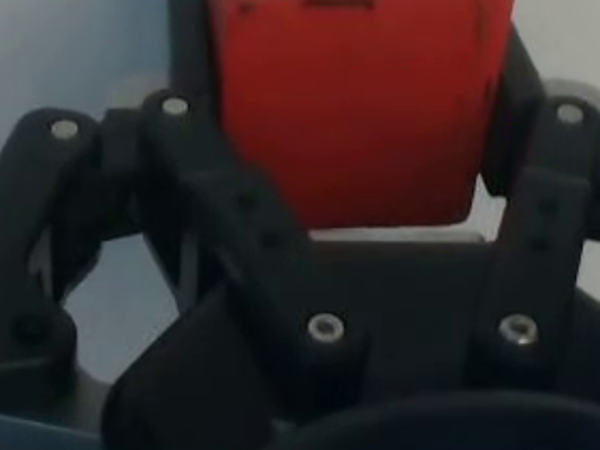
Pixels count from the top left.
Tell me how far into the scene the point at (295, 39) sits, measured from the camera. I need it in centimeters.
It's roughly 19.1 centimeters from the lens.
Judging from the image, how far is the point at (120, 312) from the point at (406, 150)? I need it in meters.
About 0.201 meters, straight-line.
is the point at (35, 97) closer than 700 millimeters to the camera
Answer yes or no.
yes
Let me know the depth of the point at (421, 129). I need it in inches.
About 7.9 inches from the camera.
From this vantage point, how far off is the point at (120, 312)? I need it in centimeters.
38.8 centimeters from the camera.
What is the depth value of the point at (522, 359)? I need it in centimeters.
Close to 13.6 centimeters.
